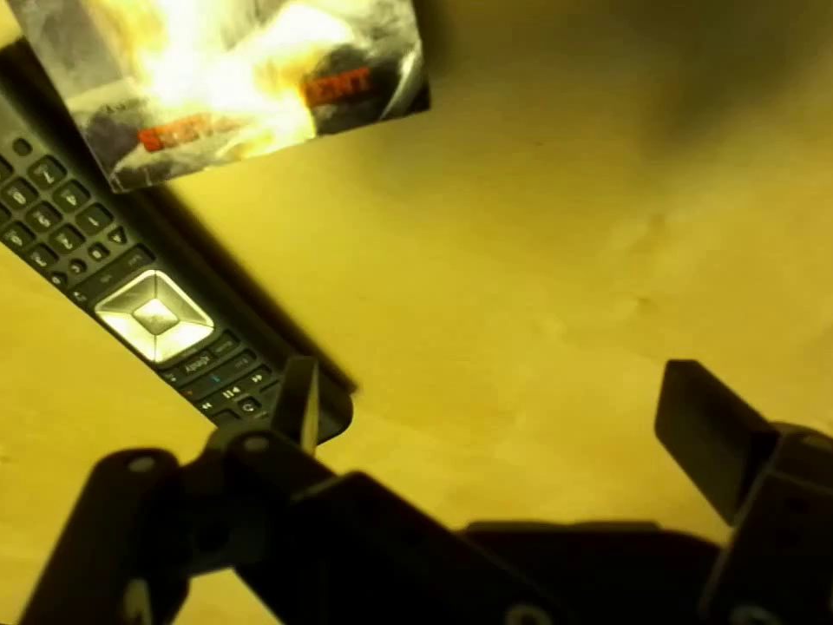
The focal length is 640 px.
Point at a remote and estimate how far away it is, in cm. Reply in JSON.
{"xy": [128, 260], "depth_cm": 21.6}
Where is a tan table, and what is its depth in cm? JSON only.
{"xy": [568, 260], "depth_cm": 25.7}
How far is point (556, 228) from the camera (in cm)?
24.8
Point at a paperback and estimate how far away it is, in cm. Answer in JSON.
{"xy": [229, 96], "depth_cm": 18.3}
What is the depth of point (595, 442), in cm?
32.2
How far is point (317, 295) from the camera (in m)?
0.261
